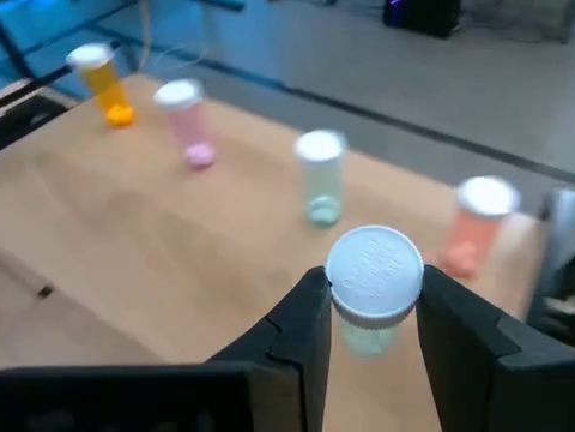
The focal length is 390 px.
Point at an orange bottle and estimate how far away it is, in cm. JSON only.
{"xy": [101, 77], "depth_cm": 30.0}
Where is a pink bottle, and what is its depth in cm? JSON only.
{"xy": [185, 120], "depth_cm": 26.7}
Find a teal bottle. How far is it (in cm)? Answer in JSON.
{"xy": [321, 179], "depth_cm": 23.0}
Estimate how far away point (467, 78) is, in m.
2.22
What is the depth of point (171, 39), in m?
2.57
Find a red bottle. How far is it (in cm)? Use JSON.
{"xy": [477, 225], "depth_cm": 20.1}
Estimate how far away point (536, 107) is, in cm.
203.1
